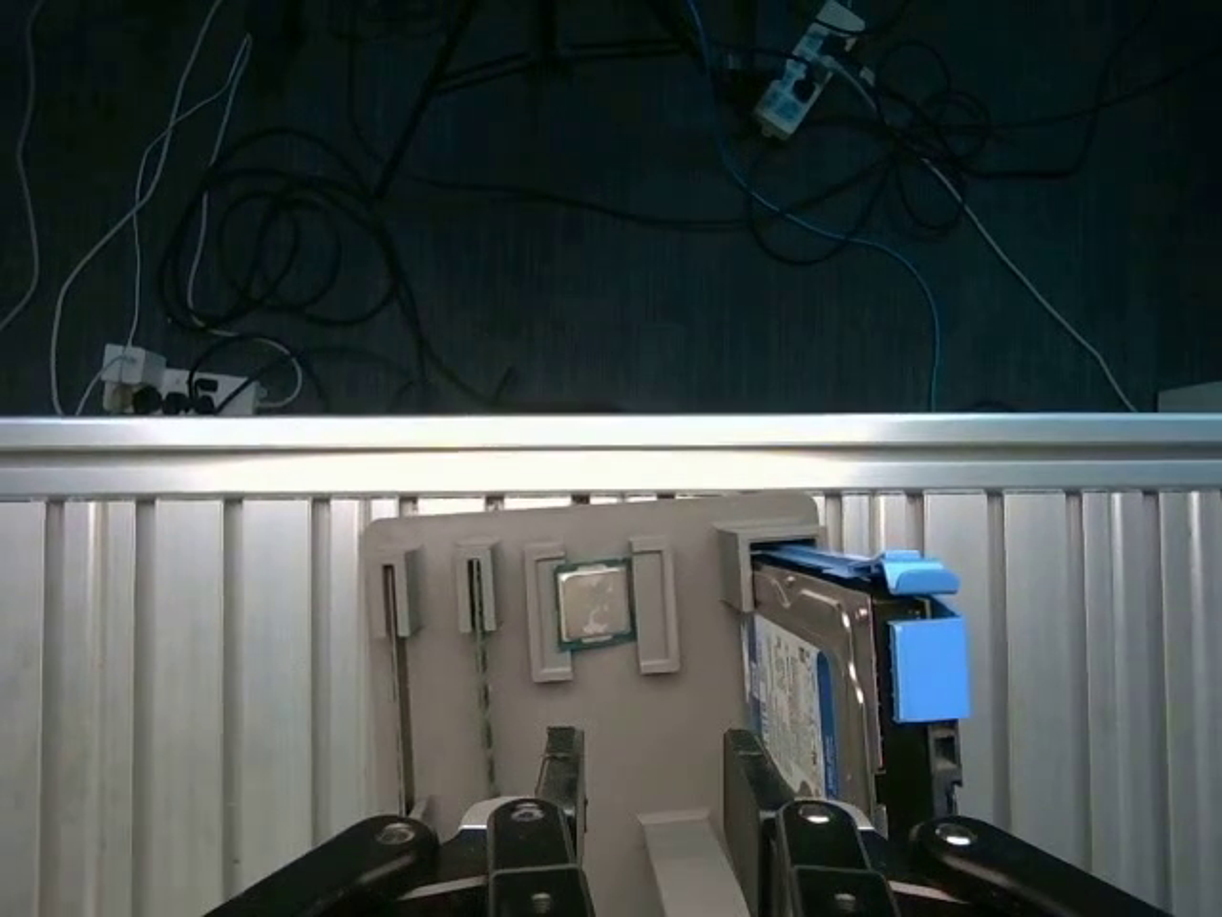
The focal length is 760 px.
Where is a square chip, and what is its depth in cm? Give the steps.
Location: (594, 604)
Edge pixels: (591, 563), (596, 642)
Size in the image = √((596 - 591)² + (642 - 563)²) = 79 px
True size ≈ 3.5 cm
Distance from the camera = focal length · true size / size in the image = 760 · 3.5 / 79 = 33.7 cm
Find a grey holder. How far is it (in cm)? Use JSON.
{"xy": [442, 774], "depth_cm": 33.5}
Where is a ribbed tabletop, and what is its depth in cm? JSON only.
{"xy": [193, 652], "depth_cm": 33.9}
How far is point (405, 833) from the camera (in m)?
0.10
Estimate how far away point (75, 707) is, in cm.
33.5
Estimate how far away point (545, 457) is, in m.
0.35
